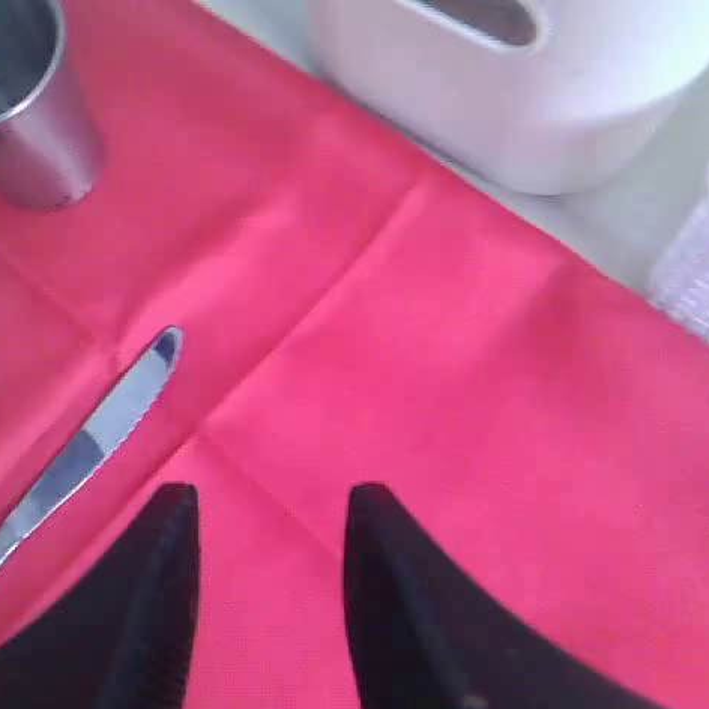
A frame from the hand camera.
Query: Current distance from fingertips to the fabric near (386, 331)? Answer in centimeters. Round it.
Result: approx 19 cm
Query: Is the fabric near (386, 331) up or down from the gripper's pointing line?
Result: It's down.
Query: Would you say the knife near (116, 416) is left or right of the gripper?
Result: Left for the knife near (116, 416).
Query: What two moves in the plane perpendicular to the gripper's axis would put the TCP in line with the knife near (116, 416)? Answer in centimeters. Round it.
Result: The gripper should go 6 cm left and 6 cm down.
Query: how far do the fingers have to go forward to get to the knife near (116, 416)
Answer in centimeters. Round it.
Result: About 17 cm along the axis.
